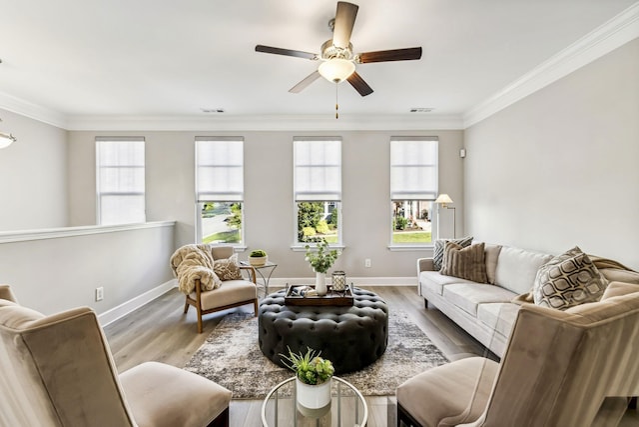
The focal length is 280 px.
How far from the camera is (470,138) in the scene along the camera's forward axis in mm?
4613

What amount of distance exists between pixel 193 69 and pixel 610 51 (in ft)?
13.0

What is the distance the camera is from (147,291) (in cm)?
405

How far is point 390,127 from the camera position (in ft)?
15.6

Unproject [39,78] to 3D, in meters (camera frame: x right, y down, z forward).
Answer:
(-3.27, -1.58, 3.28)

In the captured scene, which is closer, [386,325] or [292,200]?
[386,325]

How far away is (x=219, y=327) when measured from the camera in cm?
318

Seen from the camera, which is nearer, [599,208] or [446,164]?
[599,208]

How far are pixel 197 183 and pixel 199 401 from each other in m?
4.00

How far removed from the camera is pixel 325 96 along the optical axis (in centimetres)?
382

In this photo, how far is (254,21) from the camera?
7.48 feet

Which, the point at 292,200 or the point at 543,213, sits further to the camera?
the point at 292,200

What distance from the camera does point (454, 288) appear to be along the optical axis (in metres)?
3.09

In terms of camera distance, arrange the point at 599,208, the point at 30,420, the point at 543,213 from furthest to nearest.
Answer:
the point at 543,213 > the point at 599,208 > the point at 30,420

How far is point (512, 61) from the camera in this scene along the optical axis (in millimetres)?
2941

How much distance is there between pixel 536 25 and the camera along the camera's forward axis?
2.35 meters

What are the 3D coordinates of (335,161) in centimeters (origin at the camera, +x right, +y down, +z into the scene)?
(28, -89, 478)

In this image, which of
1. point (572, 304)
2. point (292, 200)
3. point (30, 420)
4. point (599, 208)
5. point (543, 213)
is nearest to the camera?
point (30, 420)

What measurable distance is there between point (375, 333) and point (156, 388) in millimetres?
1623

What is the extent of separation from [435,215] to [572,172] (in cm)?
220

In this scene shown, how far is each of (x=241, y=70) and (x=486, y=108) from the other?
11.4ft

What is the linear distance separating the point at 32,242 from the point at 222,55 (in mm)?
2446

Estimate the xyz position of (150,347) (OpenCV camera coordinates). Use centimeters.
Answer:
(-166, 131, 275)
